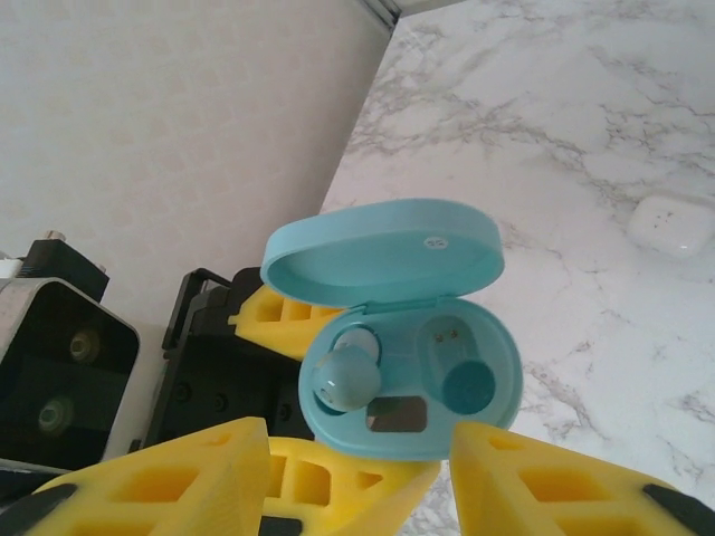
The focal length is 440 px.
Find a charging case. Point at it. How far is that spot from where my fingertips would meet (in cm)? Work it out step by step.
Where the fingertips would meet: at (359, 438), depth: about 9.3 cm
Charging case: at (396, 262), depth: about 11.7 cm
Forward = object depth - fingertip depth = 11.7 - 9.3 = 2.4 cm
Right of the fingertips: about 1.0 cm
Down from the fingertips: about -3.8 cm
Straight-line distance = sqrt(forward^2 + right^2 + down^2) = sqrt(2.4^2 + 1.0^2 + (-3.8)^2) = 4.6 cm
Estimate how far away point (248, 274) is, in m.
0.16
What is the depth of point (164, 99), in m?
0.60
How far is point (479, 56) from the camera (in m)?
0.59
